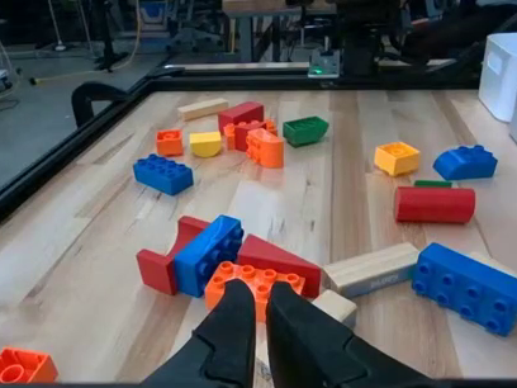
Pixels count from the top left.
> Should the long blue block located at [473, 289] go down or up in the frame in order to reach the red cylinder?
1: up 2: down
1: up
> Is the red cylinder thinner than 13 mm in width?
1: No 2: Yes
1: No
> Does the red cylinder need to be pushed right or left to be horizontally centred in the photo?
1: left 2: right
1: left
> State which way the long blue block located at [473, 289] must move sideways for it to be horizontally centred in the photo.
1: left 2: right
1: left
